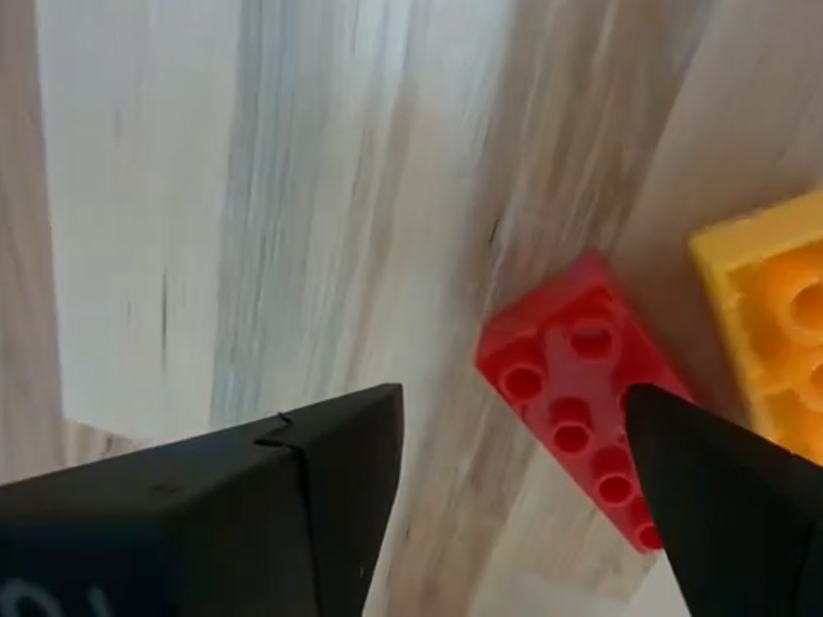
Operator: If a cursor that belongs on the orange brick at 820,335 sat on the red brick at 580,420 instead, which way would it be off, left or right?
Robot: Left.
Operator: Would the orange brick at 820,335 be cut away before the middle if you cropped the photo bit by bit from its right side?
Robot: Yes.
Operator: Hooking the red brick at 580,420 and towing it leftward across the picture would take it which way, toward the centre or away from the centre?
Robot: Toward the centre.
